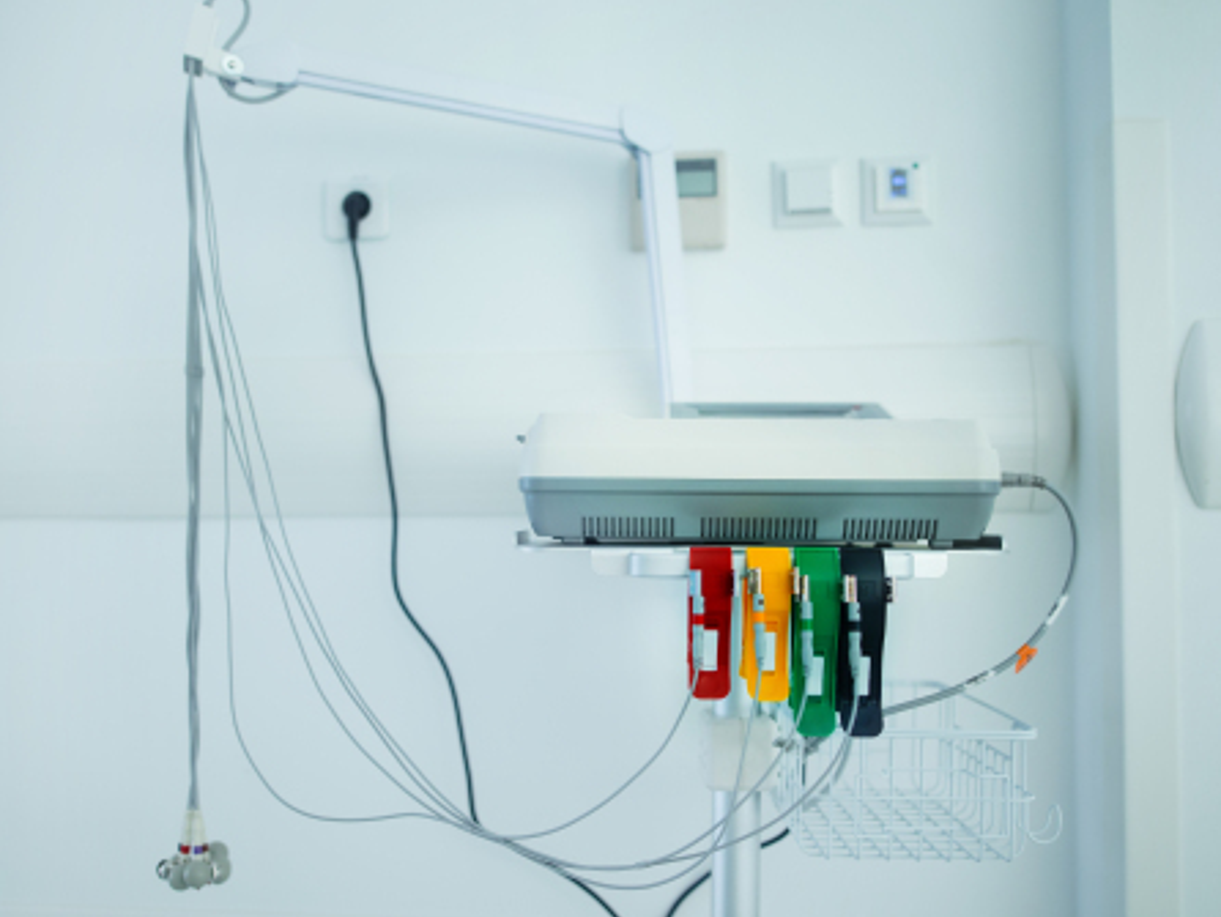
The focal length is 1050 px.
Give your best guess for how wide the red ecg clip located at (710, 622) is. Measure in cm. 3.4 centimeters
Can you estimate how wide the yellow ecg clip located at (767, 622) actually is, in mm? 33 millimeters
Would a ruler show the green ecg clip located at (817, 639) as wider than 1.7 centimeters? yes
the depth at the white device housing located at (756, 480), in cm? 84.6 centimeters
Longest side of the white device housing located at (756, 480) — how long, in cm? 38.4 centimeters
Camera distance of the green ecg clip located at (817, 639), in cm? 86.3 centimeters
